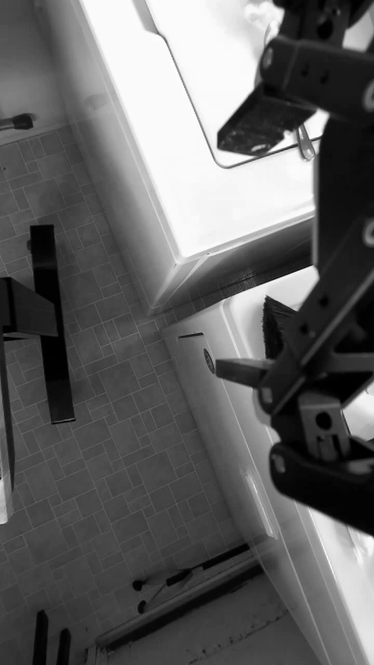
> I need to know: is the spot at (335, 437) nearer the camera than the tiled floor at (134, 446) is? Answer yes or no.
Yes
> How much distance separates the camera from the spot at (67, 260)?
1.35 meters
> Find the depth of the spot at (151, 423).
1.36 meters
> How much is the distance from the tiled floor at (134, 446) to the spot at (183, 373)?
0.37 meters
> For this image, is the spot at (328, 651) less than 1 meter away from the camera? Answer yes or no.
Yes
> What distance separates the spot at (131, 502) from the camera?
1.33 meters
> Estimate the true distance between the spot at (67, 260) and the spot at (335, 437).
1.35 meters
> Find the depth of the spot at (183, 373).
1.17 meters
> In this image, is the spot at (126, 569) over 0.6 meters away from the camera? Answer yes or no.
Yes
